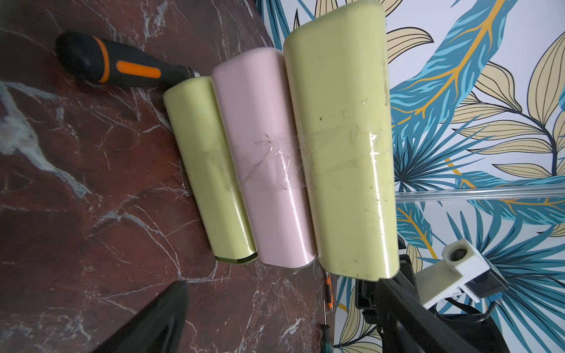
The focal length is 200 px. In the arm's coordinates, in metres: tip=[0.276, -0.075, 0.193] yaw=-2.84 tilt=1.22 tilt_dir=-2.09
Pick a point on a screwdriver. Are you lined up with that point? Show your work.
Screwdriver: at (122, 65)
Where the gripper would land if lowered vertically: (100, 259)
Offset right in the image ~ -0.024 m, ignoring height (the point only appears right of the landing spot because of the viewpoint)
Offset up in the image ~ 0.153 m
Image right, in the arm's axes = (cos(yaw), sin(yaw)) = (cos(-2.84), sin(-2.84)) = (-0.955, -0.297)
Image up, in the arm's axes = (-sin(yaw), cos(yaw)) = (0.297, -0.955)
Move = offset right * image right + offset up * image up = -0.024 * (-0.955, -0.297) + 0.153 * (0.297, -0.955) = (0.068, -0.139) m
Target = tip + move = (0.276, -0.075) + (0.068, -0.139) = (0.344, -0.214) m
Length of the move = sqrt(0.068**2 + (-0.139)**2) = 0.155 m
Lined up (within 0.02 m)? 0.155 >= 0.02, so no
